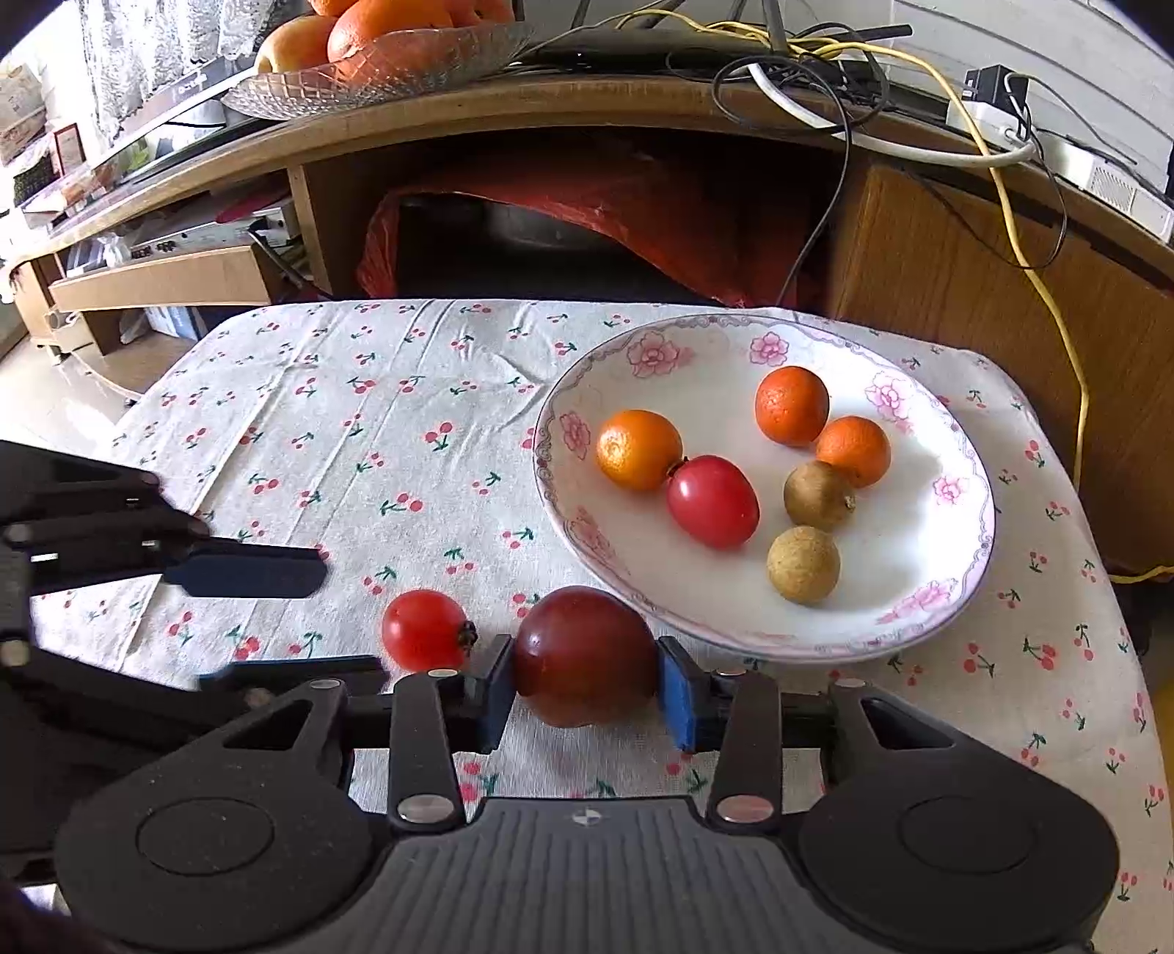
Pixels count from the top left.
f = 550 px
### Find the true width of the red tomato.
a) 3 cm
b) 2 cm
a) 3 cm

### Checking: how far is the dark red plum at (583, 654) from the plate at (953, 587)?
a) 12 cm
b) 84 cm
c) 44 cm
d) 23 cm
a) 12 cm

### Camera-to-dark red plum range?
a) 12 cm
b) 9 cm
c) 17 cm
a) 12 cm

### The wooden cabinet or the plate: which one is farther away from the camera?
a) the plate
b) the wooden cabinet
b) the wooden cabinet

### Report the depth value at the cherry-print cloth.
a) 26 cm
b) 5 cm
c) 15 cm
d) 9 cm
a) 26 cm

